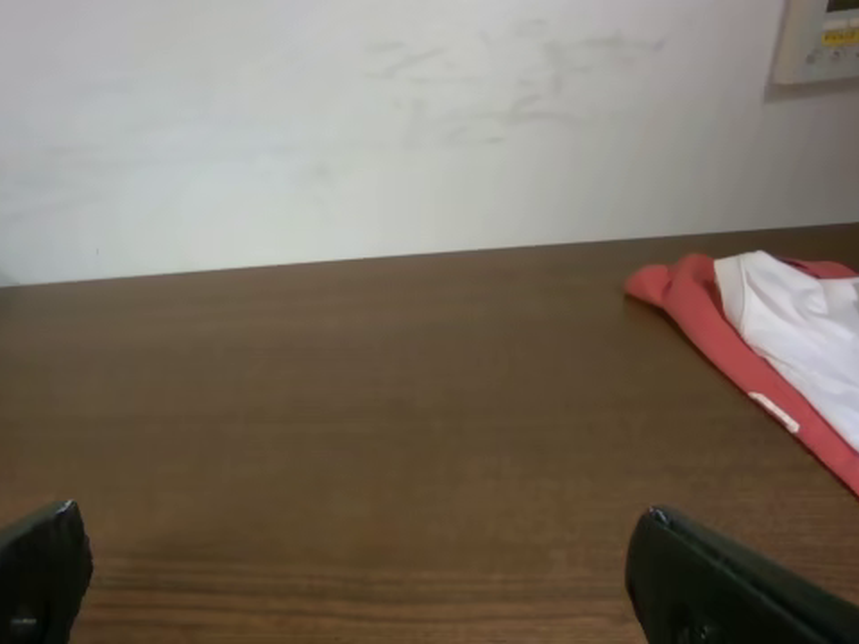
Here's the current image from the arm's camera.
Q: Relative to the TCP, is the white fabric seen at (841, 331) off to the right?
A: yes
Q: Please estimate how far the white fabric lies ahead of the gripper tips along its pointing axis.
A: ~10.5 in
